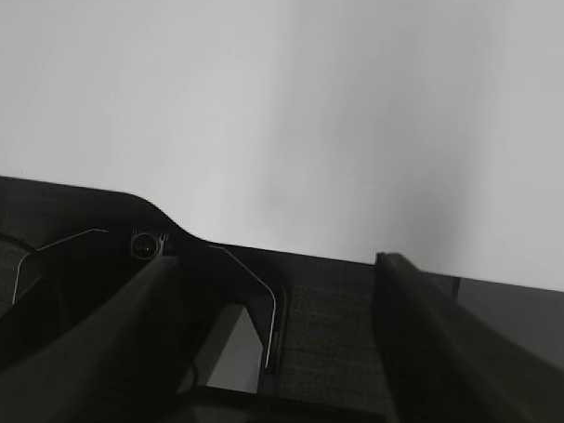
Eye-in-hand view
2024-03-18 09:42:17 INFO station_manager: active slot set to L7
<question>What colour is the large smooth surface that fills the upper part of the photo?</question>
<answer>White or light grey</answer>
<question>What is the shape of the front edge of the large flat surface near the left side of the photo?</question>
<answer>It has a curved notch, where the edge bends instead of running straight.</answer>
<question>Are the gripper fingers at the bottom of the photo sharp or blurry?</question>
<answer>Blurry and out of focus</answer>
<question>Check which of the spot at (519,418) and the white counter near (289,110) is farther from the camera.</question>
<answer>Measured from the camera, the farther of the spot at (519,418) and the white counter near (289,110) is the white counter near (289,110).</answer>
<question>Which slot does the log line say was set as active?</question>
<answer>The active slot was set to L7.</answer>
